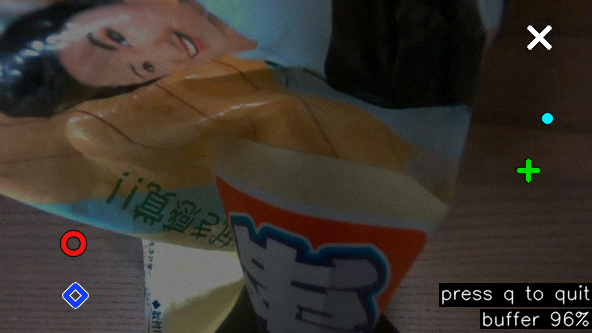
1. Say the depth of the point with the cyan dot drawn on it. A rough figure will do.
about 10 centimeters
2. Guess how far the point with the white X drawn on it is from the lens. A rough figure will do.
about 9 centimeters
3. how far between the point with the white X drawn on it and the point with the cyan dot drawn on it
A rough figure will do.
about 3 centimeters
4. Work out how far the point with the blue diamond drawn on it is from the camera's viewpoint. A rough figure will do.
about 13 centimeters
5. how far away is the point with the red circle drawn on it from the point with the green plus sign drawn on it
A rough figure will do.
about 17 centimeters
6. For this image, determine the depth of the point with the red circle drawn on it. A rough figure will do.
about 12 centimeters
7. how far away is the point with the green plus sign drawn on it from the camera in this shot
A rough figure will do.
about 10 centimeters
